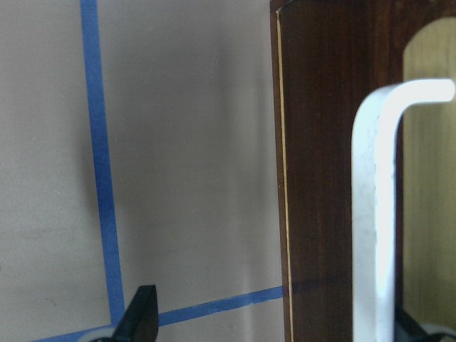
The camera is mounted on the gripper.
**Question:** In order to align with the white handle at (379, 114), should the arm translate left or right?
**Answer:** The answer is right.

